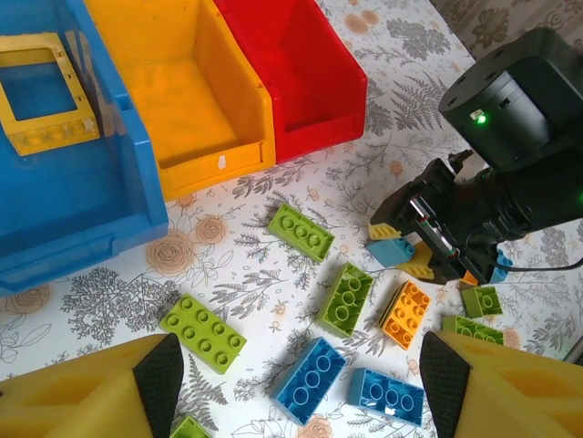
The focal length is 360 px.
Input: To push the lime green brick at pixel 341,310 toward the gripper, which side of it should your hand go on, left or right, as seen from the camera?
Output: Right
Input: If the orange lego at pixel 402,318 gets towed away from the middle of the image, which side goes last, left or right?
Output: Left
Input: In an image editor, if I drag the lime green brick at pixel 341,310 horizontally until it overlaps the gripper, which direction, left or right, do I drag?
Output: Left
